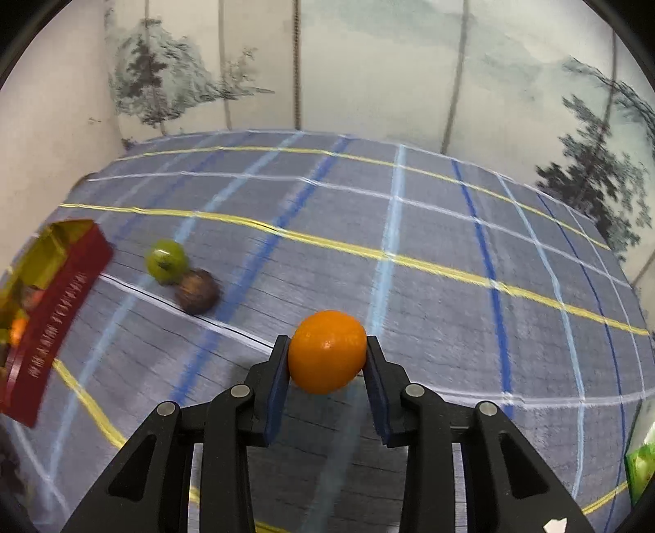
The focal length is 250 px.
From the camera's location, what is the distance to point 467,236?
0.239 meters

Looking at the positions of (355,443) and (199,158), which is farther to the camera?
(199,158)

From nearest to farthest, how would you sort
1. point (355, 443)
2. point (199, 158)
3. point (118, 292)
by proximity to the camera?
1. point (355, 443)
2. point (118, 292)
3. point (199, 158)

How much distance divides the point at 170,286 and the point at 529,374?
302mm

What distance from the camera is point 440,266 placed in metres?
0.208

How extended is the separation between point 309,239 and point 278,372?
155 mm

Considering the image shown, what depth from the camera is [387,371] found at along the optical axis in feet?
0.290

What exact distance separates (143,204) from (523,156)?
934 mm

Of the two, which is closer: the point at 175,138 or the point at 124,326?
the point at 124,326

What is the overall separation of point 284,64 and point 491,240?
0.833 m

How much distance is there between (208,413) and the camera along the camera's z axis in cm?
6.2

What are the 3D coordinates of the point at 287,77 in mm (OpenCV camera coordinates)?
(-127, -671, 640)

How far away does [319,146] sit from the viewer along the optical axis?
0.396 meters

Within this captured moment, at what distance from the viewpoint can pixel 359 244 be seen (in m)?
0.223

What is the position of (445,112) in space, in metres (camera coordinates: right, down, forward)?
(0.362, -0.498, 0.574)

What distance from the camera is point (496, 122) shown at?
1.674 feet

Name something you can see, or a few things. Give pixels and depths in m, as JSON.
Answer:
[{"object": "small orange fruit", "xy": [326, 349], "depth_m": 0.098}]

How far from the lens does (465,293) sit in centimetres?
18.8
